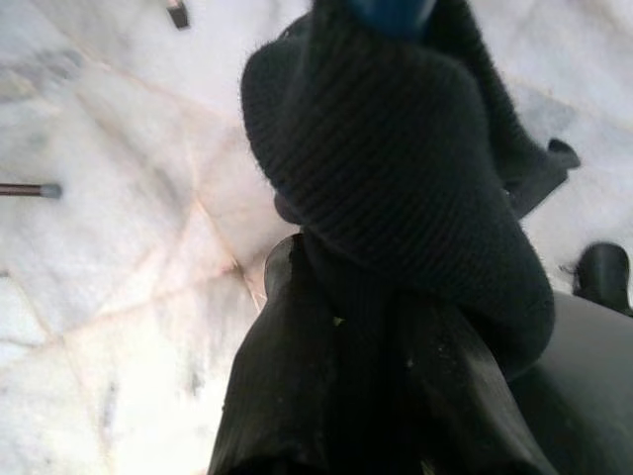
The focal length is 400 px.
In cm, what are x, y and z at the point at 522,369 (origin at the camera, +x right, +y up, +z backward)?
(4.6, -2.9, -8.6)

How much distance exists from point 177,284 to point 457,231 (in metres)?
0.641

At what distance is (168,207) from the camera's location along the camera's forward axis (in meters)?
0.651

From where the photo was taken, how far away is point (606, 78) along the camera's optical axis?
58.0cm

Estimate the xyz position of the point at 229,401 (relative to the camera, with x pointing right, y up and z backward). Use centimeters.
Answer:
(-1.2, -2.4, -5.7)

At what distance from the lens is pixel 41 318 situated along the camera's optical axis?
2.198 feet

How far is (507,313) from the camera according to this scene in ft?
0.233

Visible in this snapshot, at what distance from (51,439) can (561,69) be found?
1005 mm

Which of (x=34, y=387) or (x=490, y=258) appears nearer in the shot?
(x=490, y=258)

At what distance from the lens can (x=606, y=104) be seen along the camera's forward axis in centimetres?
58.0

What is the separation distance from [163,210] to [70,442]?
0.420 meters

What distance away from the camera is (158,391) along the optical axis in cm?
64.1

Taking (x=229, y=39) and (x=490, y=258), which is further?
(x=229, y=39)

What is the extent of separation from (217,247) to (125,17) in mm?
418

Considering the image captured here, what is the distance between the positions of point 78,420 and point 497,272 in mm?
785

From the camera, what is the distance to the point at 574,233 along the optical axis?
1.913ft

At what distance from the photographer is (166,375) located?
25.22 inches

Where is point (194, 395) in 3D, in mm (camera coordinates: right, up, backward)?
(-194, -256, -636)

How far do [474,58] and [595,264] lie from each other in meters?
0.642

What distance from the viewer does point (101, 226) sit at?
26.27 inches
